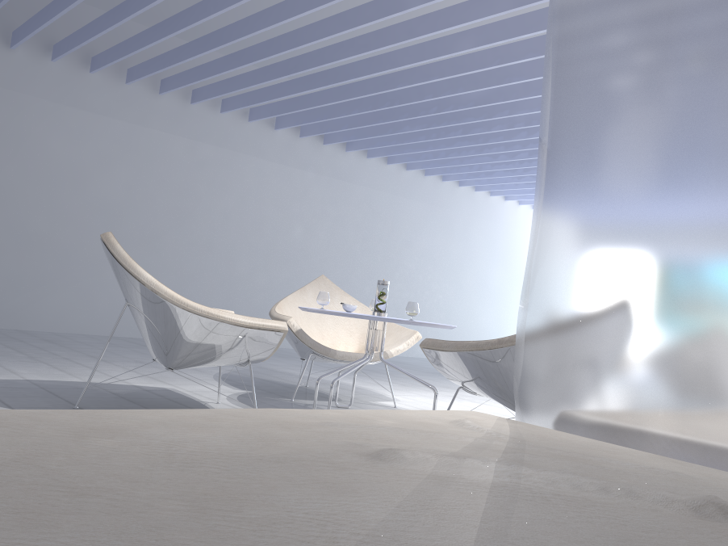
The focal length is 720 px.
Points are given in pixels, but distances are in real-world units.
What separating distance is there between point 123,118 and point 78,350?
8.71 feet

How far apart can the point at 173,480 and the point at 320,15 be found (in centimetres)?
621

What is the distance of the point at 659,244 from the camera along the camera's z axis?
1.26 metres

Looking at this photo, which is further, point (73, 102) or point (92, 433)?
point (73, 102)

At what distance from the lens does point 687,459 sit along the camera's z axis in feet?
3.93

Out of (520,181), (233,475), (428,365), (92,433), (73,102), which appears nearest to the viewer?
(233,475)

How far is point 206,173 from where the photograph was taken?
7582mm

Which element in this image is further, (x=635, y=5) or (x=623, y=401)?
(x=635, y=5)

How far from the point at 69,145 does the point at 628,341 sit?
640 cm

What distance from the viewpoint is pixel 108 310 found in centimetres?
696

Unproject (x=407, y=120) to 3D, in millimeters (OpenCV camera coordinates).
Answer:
(460, -1592, 7487)

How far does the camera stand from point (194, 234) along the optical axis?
753 cm

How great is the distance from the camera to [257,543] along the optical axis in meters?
0.47

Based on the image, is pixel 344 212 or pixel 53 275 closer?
pixel 53 275

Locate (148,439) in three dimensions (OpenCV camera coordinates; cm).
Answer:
(-22, 17, 74)

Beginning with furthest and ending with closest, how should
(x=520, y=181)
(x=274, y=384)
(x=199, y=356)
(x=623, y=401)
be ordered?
(x=520, y=181) → (x=274, y=384) → (x=199, y=356) → (x=623, y=401)

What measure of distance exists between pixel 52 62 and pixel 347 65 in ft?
9.01

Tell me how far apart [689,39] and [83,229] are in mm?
6378

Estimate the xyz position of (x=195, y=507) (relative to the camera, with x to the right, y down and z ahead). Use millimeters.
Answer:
(-124, 173, 530)

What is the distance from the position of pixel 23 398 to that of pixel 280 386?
71.4 inches

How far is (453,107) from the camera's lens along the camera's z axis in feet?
21.4

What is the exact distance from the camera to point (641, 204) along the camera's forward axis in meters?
1.31

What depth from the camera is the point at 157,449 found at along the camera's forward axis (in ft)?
2.29
